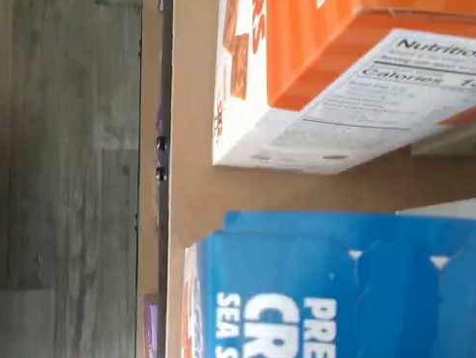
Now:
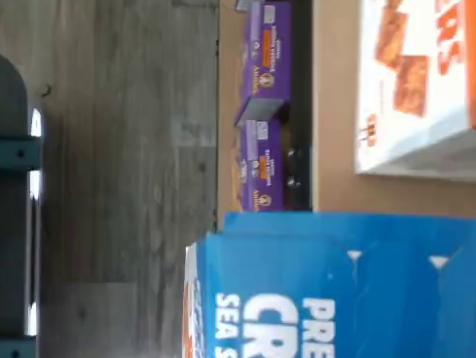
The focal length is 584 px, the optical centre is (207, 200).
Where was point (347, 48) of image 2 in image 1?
[205, 34]
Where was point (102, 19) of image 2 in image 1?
[22, 17]
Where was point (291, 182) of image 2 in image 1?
[158, 177]
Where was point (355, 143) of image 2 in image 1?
[212, 133]
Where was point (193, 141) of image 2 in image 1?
[116, 144]
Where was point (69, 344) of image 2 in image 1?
out of view
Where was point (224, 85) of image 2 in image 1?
[146, 86]
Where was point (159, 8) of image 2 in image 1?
[81, 6]
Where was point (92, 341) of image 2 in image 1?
[7, 352]
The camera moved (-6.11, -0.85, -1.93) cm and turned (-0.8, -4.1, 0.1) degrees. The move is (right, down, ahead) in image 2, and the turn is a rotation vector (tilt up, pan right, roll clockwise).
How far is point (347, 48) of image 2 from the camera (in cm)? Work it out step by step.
Match in image 1: (205, 34)
Lens distortion: small
With the camera's turn undone = (205, 34) rotated by (0.8, 4.1, -0.1) degrees = (247, 25)
Parallax in x = 247 - 347 = -100 px
Pixels from centre = 247 - 207 = 40 px
Depth = (focal length * move right - pixels from centre * move ahead) / parallax = (584 * (-6.11) - 40 * (-1.93)) / (-100) = (-3568.24 - (-77.2)) / (-100) = -3491.04 / (-100) = 34.9 cm
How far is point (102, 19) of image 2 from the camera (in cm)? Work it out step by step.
Match in image 1: (22, 17)
Lens distortion: small
With the camera's turn undone = (22, 17) rotated by (0.8, 4.1, -0.1) degrees = (66, 12)
Parallax in x = 66 - 102 = -36 px
Pixels from centre = 66 - 207 = -141 px
Depth = (focal length * move right - pixels from centre * move ahead) / parallax = (584 * (-6.11) - (-141) * (-1.93)) / (-36) = (-3568.24 - 272.13) / (-36) = -3840.37 / (-36) = 106.7 cm
